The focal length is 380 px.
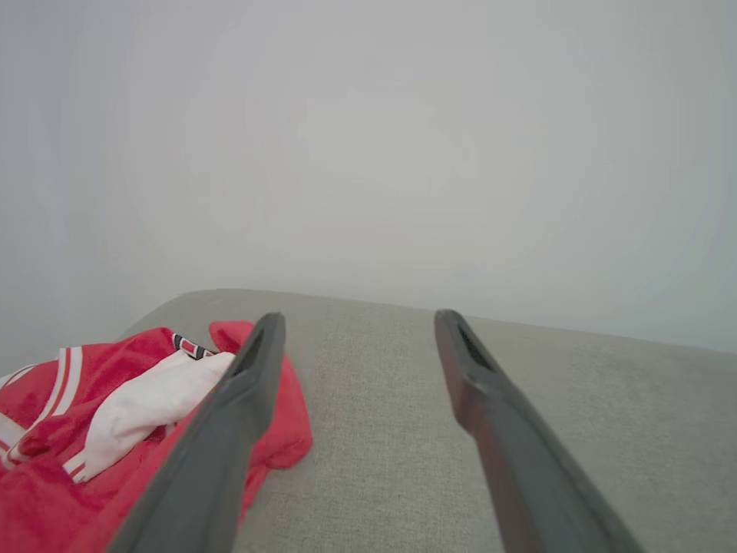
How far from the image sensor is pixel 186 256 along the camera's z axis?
0.659 m

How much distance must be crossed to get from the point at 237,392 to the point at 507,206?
60.1 centimetres

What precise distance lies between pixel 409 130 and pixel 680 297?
0.564 meters

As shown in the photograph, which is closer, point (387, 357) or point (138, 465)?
point (138, 465)

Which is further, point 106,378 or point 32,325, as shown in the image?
point 32,325

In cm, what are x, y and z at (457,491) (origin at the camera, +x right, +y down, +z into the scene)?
(6.1, 14.6, 25.7)

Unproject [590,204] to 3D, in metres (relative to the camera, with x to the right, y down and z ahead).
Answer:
(0.359, -0.116, 0.600)

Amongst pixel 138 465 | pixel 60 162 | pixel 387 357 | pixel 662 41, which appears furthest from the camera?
pixel 60 162

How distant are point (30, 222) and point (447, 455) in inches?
31.18

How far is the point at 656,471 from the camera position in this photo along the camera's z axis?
10.56 inches

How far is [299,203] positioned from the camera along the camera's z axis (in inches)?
24.07

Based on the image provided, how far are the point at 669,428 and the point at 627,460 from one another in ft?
0.201

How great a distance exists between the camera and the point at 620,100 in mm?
538

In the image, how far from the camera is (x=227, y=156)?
58.8 centimetres

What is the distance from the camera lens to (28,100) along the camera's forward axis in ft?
1.860

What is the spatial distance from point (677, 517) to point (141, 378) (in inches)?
14.43

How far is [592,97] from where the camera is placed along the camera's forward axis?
538 millimetres

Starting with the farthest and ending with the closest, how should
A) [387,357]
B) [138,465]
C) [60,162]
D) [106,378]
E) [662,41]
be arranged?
[60,162] > [662,41] > [387,357] > [106,378] > [138,465]

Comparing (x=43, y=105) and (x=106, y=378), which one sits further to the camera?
(x=43, y=105)

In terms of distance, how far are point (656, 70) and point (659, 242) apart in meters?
0.271

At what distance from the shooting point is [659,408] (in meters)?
0.322

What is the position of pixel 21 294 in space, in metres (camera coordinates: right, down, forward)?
(-0.646, 0.034, 0.671)

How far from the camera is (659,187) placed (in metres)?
0.587
